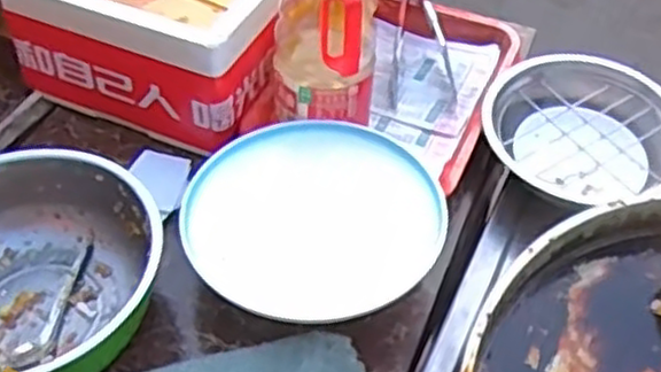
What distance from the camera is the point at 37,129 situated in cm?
100.0

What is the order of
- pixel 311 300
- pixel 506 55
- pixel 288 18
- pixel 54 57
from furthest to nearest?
pixel 506 55 → pixel 54 57 → pixel 288 18 → pixel 311 300

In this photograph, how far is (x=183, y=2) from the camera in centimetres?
104.7

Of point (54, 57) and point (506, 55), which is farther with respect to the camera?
point (506, 55)

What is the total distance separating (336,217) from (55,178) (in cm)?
30.3

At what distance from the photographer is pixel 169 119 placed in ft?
3.075

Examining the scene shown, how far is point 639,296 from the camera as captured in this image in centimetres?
83.1

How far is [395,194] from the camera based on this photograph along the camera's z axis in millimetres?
822

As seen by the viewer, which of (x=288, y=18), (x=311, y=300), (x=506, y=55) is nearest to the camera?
(x=311, y=300)

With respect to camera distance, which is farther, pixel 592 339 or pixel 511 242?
pixel 511 242

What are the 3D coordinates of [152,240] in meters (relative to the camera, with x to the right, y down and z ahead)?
(-0.167, 0.050, 0.761)

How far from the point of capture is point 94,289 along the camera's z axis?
2.725 feet

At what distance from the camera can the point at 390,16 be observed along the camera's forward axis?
3.588 ft

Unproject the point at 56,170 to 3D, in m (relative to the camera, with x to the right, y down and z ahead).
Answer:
(-0.288, -0.017, 0.852)

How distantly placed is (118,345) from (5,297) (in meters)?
0.180

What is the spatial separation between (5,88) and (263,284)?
485 mm

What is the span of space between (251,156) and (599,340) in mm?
394

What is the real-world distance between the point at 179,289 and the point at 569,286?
0.399m

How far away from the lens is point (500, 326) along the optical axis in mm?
802

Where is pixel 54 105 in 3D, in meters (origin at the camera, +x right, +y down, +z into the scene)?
(-0.351, -0.104, 1.023)

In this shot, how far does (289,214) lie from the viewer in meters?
0.823

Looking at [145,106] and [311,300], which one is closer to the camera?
[311,300]

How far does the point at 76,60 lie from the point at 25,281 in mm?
271
